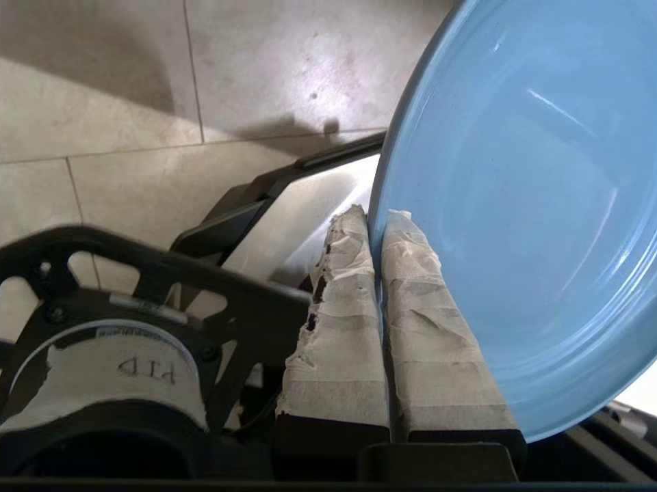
Q: Find the distance between the spot at pixel (512, 70) and the spot at pixel (103, 178). Report lengths in inches. Format: JSON
A: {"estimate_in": 23.5}
Q: Find the distance between the spot at pixel (172, 135) and the spot at pixel (640, 160). Report lengths in inches. Format: JSON
A: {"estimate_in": 22.7}
Q: Find the distance between the spot at pixel (530, 316) and the spot at pixel (178, 137). Report lengths in inches. Format: JSON
A: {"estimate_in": 22.1}
Q: Relative to the spot at pixel (640, 160), how far back does the spot at pixel (172, 135) sit? Report lengths in inches. Format: JSON
A: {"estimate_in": 17.1}
Q: The spot at pixel (530, 316) nearer to the lens than the spot at pixel (512, 70)? Format: JSON
A: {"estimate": false}
Q: What depth would a depth sensor at the camera report for the spot at pixel (482, 263)? Report lengths in inches. Format: JSON
A: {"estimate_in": 7.3}
